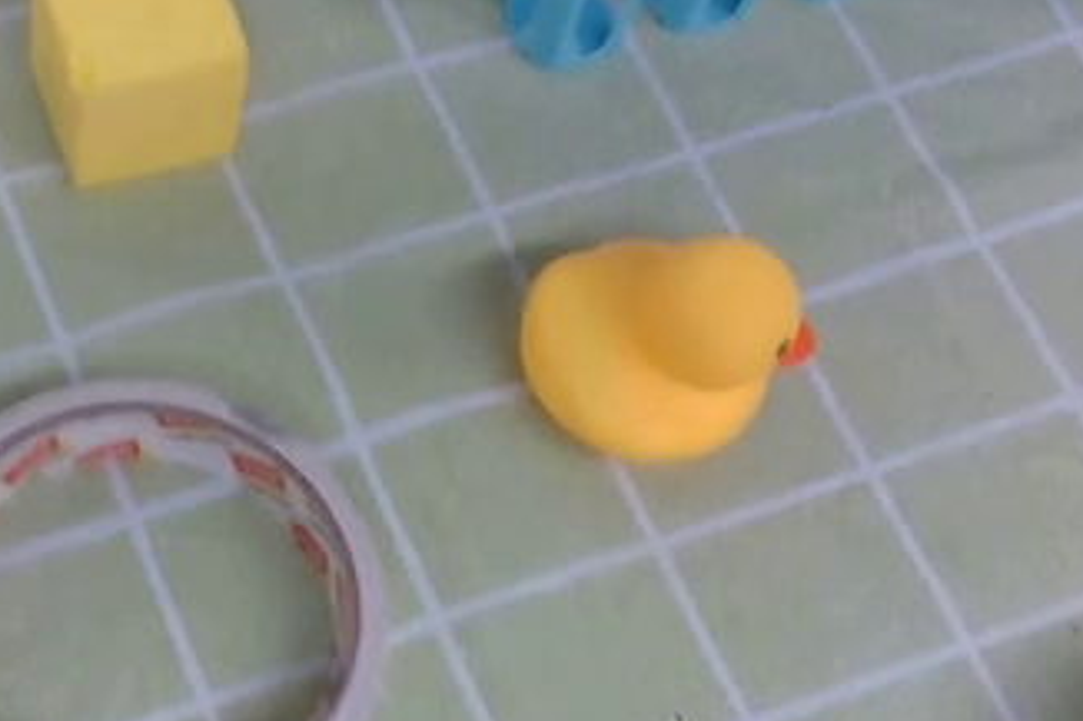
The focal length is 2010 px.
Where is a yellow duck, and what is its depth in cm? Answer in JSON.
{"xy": [659, 343], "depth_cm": 40.1}
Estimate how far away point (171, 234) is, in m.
0.438
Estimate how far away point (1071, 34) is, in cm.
48.2
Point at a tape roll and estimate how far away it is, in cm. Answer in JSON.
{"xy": [104, 423], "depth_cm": 40.1}
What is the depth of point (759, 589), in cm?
41.2
